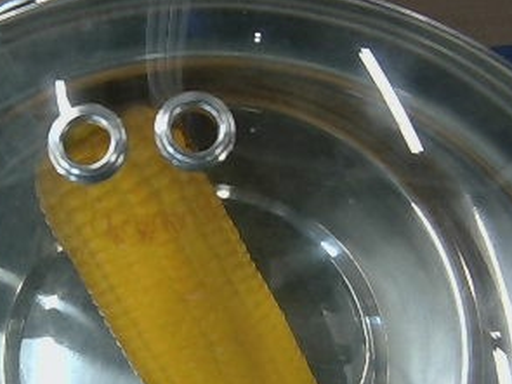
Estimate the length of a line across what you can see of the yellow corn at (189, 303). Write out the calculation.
Real size ≈ 4.6 cm
Endpoints: (119, 345), (254, 266)
Size in the image = √((254 − 119)² + (345 − 266)²) = 156 px
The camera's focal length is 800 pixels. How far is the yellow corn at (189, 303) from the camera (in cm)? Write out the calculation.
Depth = focal length × real size / size in the image = 800 × 4.6 / 156 = 23.6 cm
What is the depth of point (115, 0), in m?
0.183
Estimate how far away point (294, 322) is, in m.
0.290
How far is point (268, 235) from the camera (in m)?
0.283
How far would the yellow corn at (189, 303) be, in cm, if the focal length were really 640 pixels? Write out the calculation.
Depth = focal length × real size / size in the image = 640 × 4.6 / 156 = 18.9 cm
